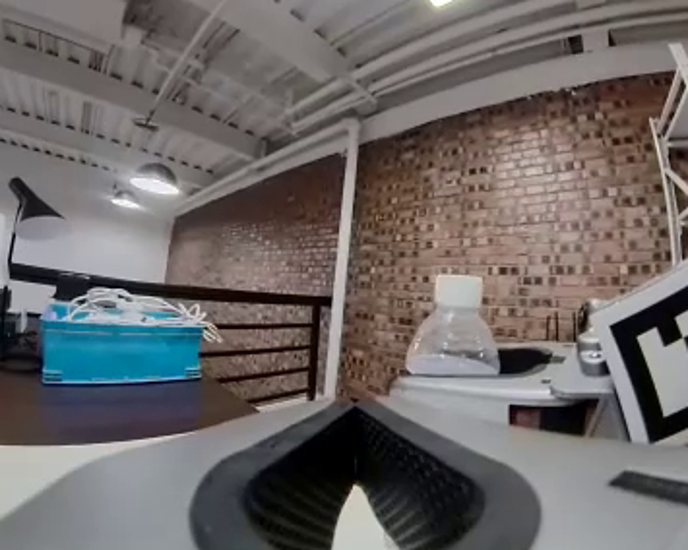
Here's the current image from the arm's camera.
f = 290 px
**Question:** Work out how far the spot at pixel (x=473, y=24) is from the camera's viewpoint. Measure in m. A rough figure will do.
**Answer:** approximately 1.22 metres

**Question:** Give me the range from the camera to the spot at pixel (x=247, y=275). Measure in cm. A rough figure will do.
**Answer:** approximately 316 centimetres

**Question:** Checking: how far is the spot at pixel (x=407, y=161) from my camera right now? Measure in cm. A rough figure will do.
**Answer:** approximately 206 centimetres

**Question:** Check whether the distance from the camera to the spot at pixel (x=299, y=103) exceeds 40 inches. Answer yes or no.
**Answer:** yes

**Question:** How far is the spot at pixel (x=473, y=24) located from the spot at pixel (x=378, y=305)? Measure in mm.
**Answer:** approximately 1861 millimetres

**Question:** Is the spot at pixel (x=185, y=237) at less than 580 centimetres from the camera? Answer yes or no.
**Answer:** yes

